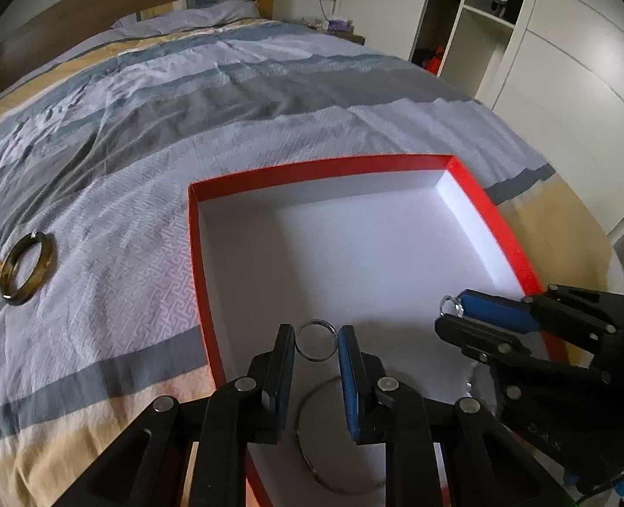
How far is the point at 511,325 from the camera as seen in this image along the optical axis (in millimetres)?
127

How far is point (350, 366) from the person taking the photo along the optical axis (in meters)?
0.089

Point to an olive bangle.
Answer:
(27,270)

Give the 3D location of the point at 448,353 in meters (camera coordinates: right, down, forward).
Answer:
(0.087, 0.063, 0.147)

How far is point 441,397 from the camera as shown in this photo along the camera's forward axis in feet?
0.432

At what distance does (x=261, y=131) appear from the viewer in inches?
9.51

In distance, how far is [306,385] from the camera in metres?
0.131

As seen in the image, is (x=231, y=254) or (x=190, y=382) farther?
(x=231, y=254)

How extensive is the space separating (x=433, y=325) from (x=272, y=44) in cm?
71.9

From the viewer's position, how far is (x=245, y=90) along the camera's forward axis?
0.309 meters

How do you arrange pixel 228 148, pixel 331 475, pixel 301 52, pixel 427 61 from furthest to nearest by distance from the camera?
pixel 427 61
pixel 301 52
pixel 228 148
pixel 331 475

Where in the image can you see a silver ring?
(317, 340)

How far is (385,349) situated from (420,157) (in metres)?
0.145

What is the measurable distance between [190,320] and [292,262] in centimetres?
7.2

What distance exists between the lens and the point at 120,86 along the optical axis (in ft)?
1.205

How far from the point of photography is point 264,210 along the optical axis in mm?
182

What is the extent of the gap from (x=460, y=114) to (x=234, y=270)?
404 millimetres

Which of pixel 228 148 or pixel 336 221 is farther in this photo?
pixel 228 148

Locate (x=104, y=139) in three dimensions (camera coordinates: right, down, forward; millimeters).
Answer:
(-258, -145, 239)
